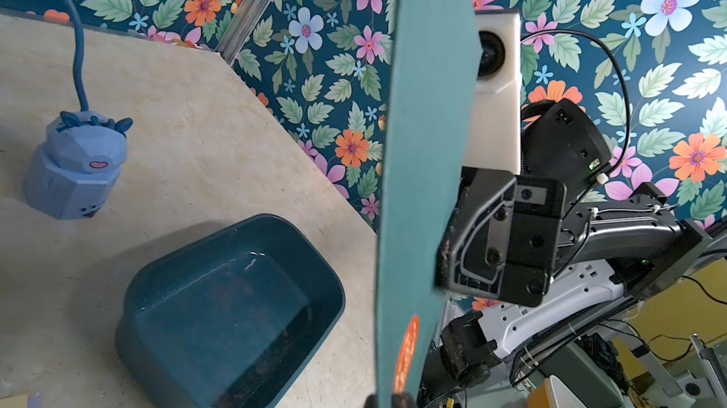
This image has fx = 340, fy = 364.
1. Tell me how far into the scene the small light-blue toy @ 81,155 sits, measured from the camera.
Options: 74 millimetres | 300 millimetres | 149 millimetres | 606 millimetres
300 millimetres
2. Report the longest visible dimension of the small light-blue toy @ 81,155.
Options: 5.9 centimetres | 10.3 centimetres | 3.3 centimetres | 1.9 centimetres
10.3 centimetres
